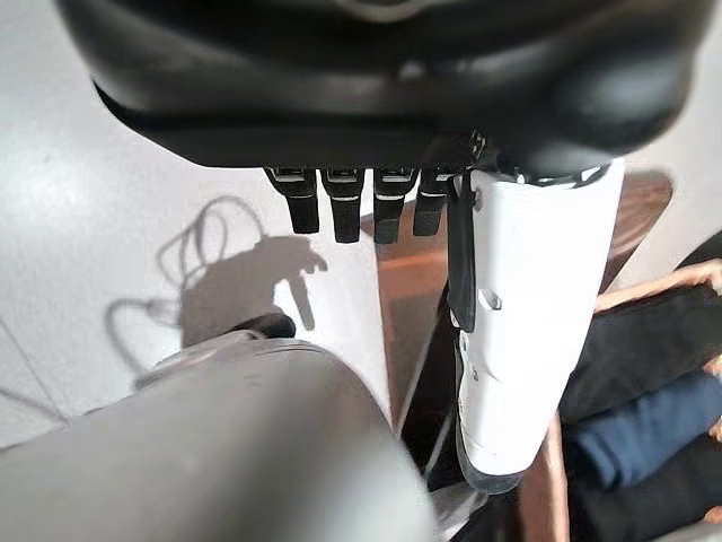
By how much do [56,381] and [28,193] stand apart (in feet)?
0.902

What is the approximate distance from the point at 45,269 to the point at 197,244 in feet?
0.679

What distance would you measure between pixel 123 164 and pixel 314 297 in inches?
14.29

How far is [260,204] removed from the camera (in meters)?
0.625

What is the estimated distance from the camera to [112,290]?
1.811 feet

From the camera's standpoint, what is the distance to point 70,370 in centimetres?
53.2

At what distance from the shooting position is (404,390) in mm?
691

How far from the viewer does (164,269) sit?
574 mm

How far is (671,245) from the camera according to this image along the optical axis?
951 millimetres

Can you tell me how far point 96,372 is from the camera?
1.775 ft

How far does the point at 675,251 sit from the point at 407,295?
0.771 metres

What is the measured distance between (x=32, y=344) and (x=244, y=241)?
326 mm

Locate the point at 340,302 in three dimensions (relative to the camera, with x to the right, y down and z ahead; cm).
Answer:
(-5.6, 6.6, 65.9)

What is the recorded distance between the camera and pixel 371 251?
2.241 ft

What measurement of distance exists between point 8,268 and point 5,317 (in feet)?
0.231

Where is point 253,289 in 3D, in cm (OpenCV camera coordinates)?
(-19.8, 4.0, 61.3)

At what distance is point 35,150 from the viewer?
53.4 cm

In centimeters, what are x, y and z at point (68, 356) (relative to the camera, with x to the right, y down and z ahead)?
(-44.2, 13.2, 53.2)
